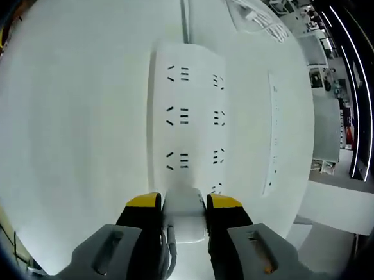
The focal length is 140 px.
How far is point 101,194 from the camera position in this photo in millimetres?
132

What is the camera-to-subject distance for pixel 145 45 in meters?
0.138

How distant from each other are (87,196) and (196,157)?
14.3cm

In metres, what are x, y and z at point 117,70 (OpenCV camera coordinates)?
(-0.081, -0.081, 0.128)

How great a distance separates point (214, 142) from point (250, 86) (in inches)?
5.85

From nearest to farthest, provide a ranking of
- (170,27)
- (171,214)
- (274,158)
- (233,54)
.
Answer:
1. (171,214)
2. (170,27)
3. (233,54)
4. (274,158)

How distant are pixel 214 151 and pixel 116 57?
0.164 metres

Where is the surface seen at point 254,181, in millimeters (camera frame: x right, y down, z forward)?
(138, 85, 245)

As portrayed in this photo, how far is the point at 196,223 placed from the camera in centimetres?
8.3

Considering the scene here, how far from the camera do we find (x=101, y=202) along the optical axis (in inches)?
5.21

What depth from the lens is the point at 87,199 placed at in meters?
0.124

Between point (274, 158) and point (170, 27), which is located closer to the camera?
point (170, 27)

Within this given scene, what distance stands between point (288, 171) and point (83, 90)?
533 mm

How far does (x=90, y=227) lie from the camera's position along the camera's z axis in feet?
0.405

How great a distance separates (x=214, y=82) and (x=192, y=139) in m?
0.071

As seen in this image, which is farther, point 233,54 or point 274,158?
point 274,158

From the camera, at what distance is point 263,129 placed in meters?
0.243

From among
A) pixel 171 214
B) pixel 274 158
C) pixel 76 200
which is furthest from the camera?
pixel 274 158

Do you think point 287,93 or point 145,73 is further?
point 287,93

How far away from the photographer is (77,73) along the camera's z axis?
4.13 inches

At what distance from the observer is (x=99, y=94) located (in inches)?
4.84

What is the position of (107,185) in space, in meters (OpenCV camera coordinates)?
(-0.094, 0.055, 0.136)

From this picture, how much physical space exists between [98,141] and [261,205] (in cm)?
36.6
